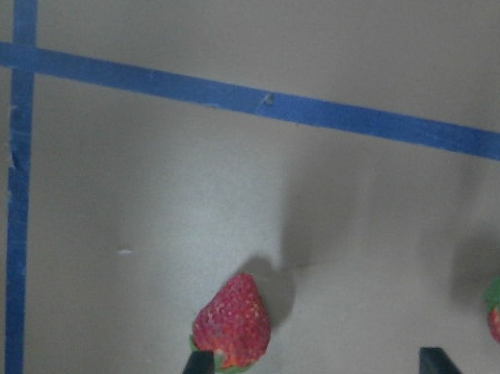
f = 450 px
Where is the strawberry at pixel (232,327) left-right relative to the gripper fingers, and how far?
Left 3.1 cm.
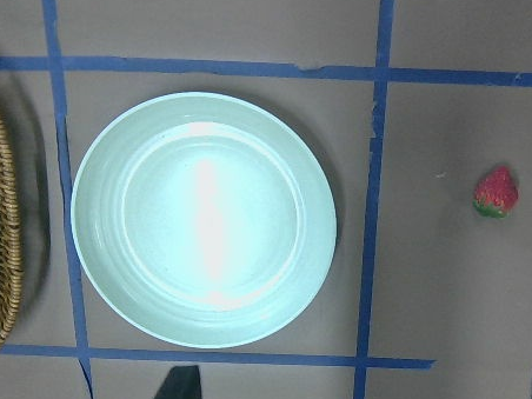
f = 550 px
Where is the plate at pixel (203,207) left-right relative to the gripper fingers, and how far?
Left 11.2 cm.
